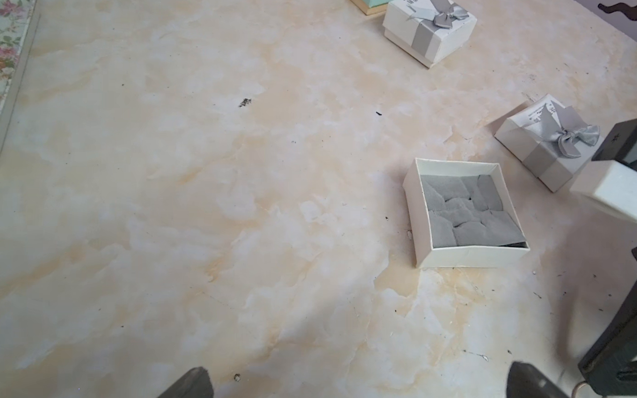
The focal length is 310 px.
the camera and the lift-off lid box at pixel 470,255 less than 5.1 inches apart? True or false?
false
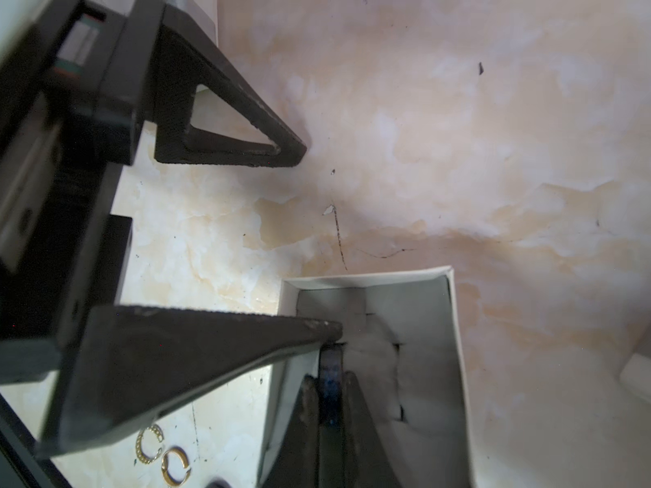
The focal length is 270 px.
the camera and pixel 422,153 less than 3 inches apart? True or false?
false
